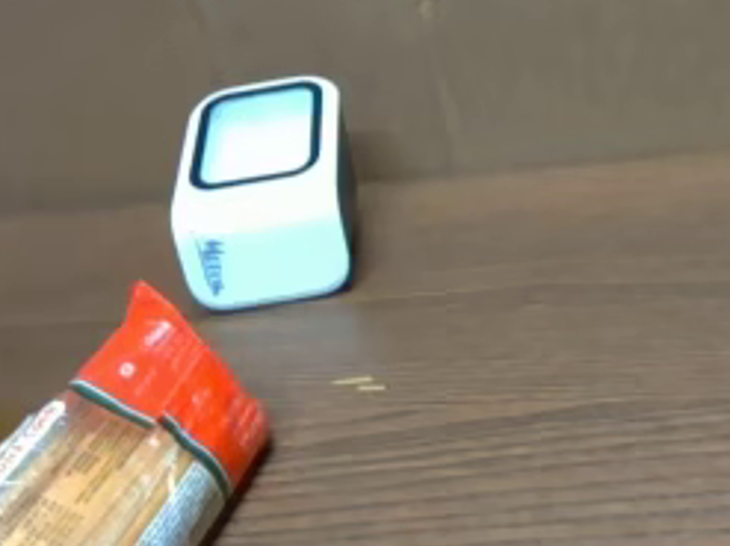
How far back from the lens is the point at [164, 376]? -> 39.4 cm.
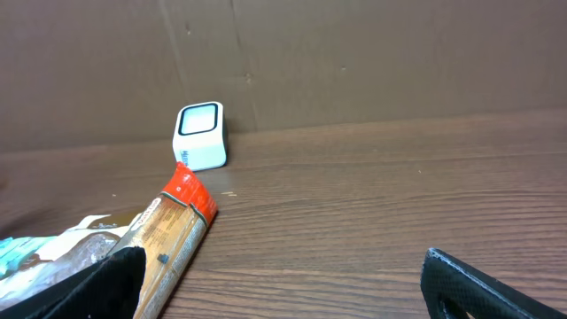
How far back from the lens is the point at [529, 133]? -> 46.0 cm.
